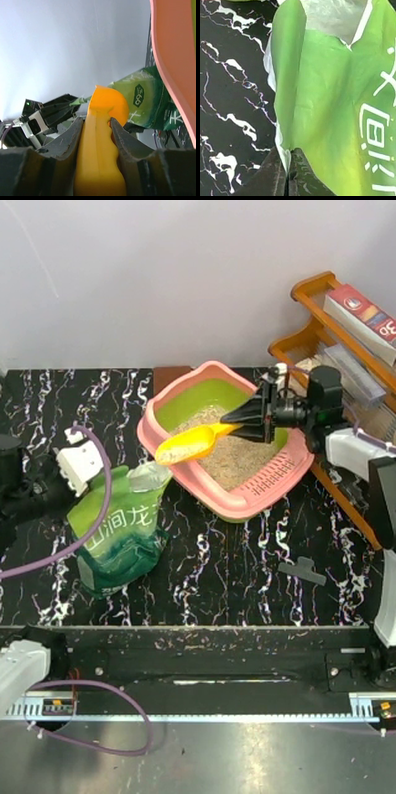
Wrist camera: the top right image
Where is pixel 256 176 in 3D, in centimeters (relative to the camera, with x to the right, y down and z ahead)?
(-1.2, 2.4, 10.7)

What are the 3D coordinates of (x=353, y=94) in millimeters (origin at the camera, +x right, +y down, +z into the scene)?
(32, -2, 207)

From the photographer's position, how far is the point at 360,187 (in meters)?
0.20

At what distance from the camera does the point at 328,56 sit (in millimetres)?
180

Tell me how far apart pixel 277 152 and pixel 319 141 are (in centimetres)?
4.3

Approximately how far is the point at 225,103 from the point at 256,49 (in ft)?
0.27

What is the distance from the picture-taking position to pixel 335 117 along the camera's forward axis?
0.623 feet

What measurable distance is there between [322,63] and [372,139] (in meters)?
0.07

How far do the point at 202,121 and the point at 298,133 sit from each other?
346mm

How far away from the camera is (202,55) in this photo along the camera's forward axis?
49.1cm

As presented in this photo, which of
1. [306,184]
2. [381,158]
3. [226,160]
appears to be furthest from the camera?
[226,160]

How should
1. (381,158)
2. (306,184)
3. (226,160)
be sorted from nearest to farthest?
(306,184)
(381,158)
(226,160)

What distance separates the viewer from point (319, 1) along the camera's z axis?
202 mm

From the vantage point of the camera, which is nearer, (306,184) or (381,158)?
(306,184)

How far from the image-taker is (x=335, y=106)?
188 mm

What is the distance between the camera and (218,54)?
1.583ft

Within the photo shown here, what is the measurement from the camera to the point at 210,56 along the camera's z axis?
1.595 ft

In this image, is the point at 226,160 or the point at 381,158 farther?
the point at 226,160

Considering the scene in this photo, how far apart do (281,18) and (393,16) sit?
0.318 feet

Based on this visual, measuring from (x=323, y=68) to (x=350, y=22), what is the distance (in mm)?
41

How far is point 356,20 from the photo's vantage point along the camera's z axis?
203 millimetres

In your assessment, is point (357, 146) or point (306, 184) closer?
point (306, 184)

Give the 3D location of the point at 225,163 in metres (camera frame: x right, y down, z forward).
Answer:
(-0.094, 0.085, 0.456)
